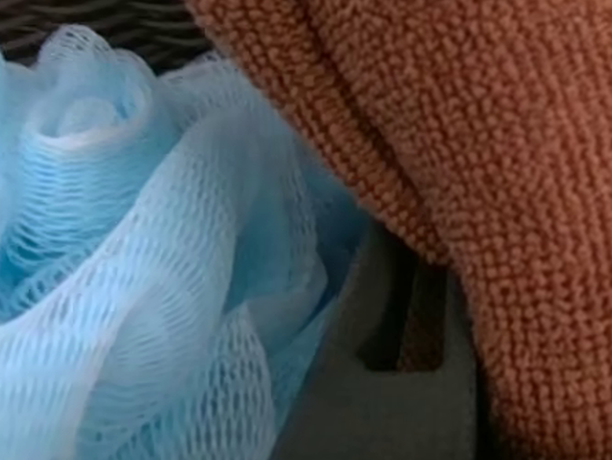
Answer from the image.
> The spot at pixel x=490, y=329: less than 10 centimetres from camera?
yes
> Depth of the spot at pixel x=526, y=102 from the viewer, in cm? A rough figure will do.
~7 centimetres
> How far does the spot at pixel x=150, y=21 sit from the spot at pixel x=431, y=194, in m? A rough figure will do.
~0.14 metres
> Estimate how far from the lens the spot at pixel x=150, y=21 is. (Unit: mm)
~205 millimetres
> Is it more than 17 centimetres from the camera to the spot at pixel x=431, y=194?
no
